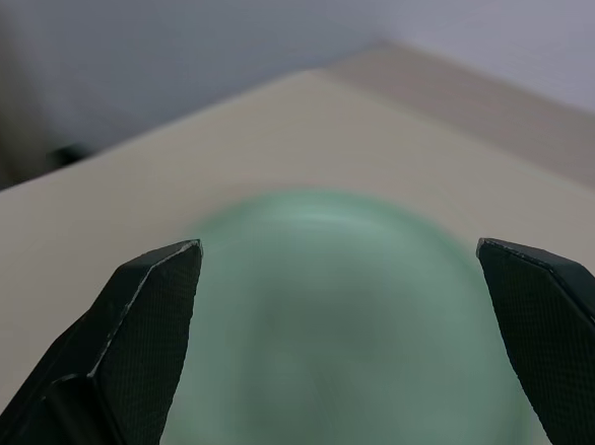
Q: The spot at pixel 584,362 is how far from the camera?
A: Roughly 0.064 m
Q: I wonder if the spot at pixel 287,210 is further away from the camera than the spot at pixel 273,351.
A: Yes
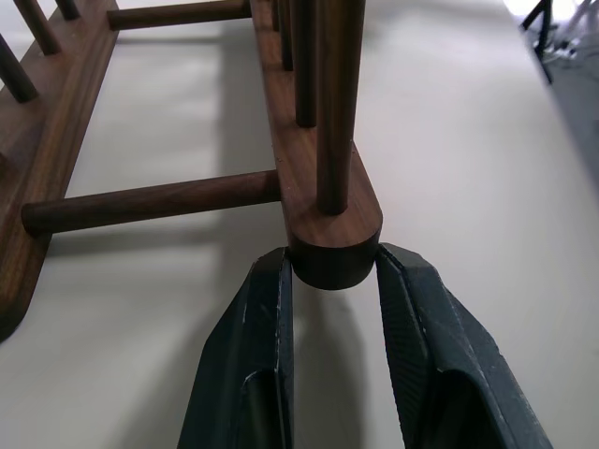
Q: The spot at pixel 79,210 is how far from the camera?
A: Roughly 0.110 m
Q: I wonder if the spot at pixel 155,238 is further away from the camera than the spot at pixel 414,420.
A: Yes
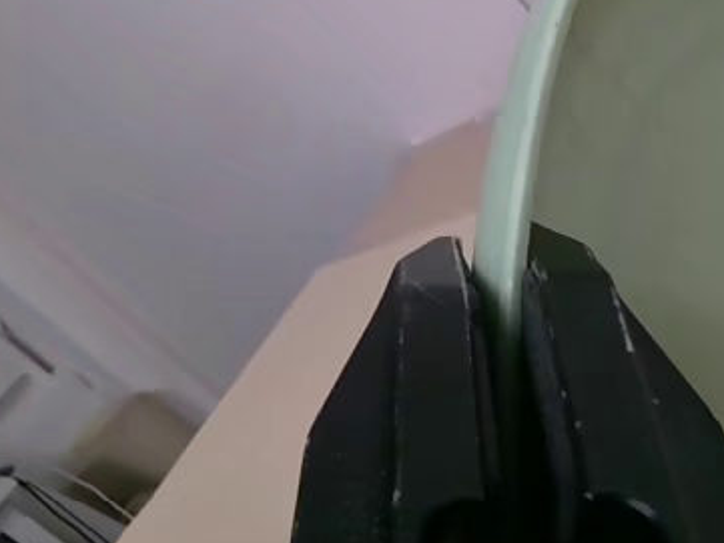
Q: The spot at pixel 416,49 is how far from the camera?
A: Roughly 0.814 m
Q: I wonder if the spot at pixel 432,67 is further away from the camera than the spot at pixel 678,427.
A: Yes
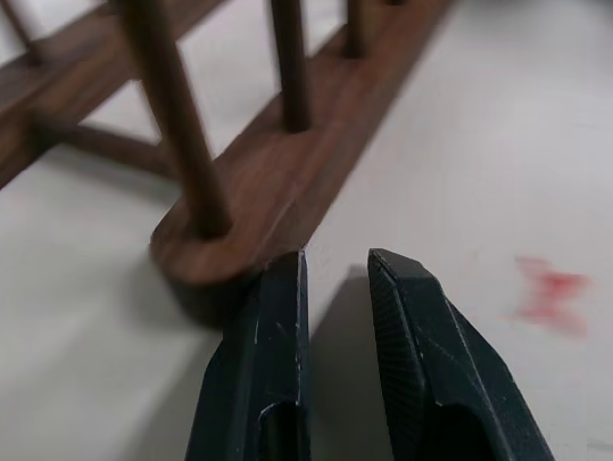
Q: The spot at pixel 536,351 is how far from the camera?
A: Roughly 0.095 m
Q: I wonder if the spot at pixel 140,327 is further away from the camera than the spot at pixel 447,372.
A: Yes
